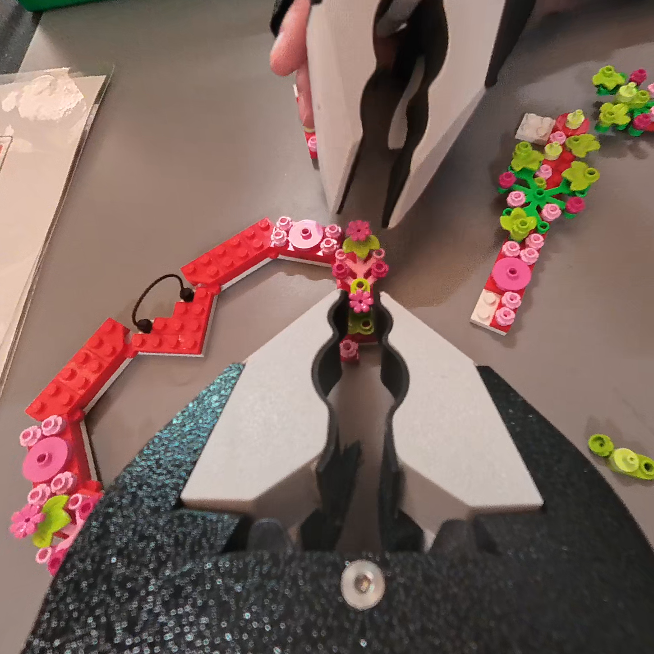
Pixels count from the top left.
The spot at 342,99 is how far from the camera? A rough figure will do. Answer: Roughly 13 cm.
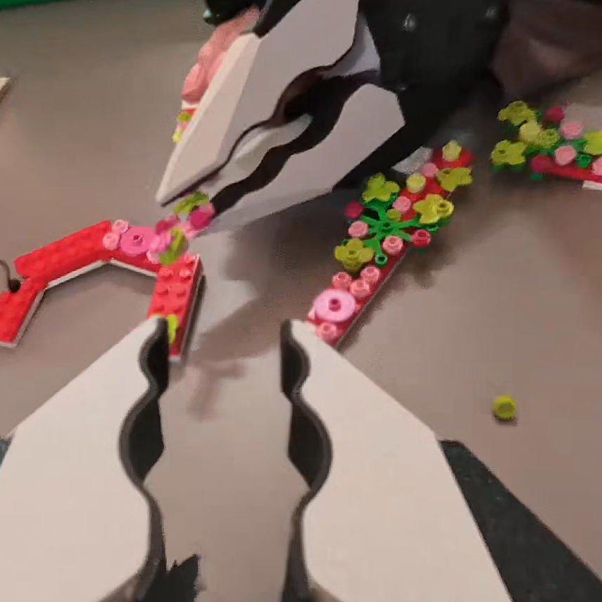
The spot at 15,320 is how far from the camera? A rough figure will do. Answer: Roughly 24 cm.
